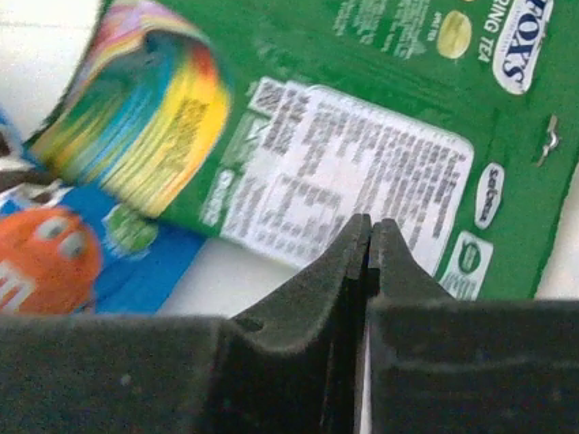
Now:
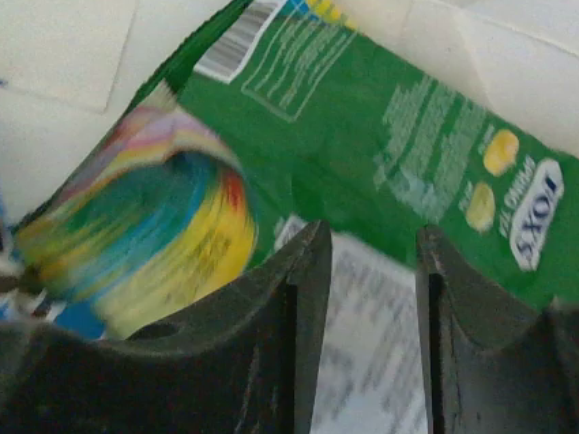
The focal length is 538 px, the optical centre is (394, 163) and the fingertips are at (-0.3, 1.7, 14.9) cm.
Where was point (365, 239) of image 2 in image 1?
[338, 87]
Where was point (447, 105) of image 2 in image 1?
out of view
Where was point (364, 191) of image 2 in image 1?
[326, 40]
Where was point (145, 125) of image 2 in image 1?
[120, 22]
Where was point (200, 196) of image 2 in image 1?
[171, 71]
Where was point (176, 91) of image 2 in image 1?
out of view
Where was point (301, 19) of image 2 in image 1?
out of view
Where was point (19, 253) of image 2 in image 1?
[31, 154]
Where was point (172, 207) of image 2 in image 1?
[148, 85]
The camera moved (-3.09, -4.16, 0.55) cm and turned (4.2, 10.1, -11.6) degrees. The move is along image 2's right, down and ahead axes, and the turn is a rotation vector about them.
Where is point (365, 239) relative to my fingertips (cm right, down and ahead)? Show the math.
In image 1: (338, 87)
Lens distortion: small
With the camera's turn undone = (338, 87) rotated by (-4.2, -10.1, 11.6) degrees = (254, 105)
Disparity in y = 105 - 239 = -134 px
Pixels from centre = 105 - 163 = -58 px
Depth = (focal length * move down - pixels from centre * move ahead) / disparity = (538 * (-4.16) - (-58) * 0.55) / (-134) = (-2238.08 - (-31.9)) / (-134) = -2206.18 / (-134) = 16.5 cm
Right of the camera = (x - centre x) * depth / focal length = (365 - 394) * 16.5 / 538 = -0.9 cm
Down from the camera = (y - centre y) * depth / focal length = (239 - 163) * 16.5 / 538 = 2.3 cm
From the fingertips = (right, down, depth) - fingertips = (-0.9, 2.3, 16.5) - (-0.3, 1.7, 14.9) = (-0.6, 0.6, 1.6) cm
Between the fingers? maybe
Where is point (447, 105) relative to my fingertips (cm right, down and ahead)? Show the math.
In image 1: out of view, so can't triangulate
Depth ≈ 18.3 cm
Right of the camera = (x - centre x) * depth / focal length = (447 - 394) * 18.3 / 538 = 1.8 cm
Down from the camera = (y - centre y) * depth / focal length = (105 - 163) * 18.3 / 538 = -2.0 cm
From the fingertips = (right, down, depth) - fingertips = (1.8, -2.0, 18.3) - (-0.3, 1.7, 14.9) = (2.1, -3.7, 3.4) cm
Between the fingers? no
